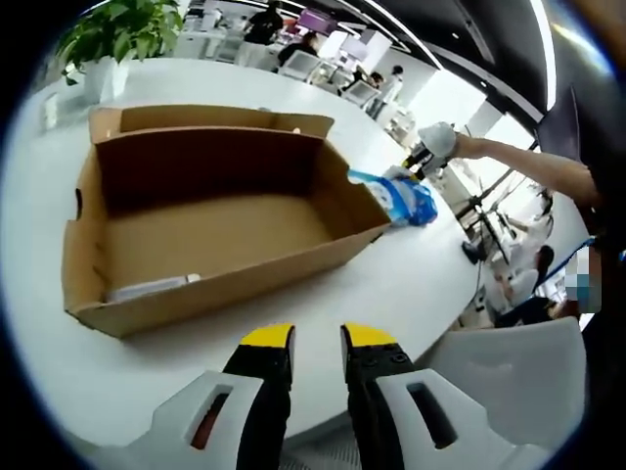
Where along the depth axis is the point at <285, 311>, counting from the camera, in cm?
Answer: 19.6cm.
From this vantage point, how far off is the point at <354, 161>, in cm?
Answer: 48.9cm.
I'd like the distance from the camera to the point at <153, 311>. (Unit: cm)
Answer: 9.3cm.
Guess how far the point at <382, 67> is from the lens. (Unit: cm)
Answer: 444.1cm.
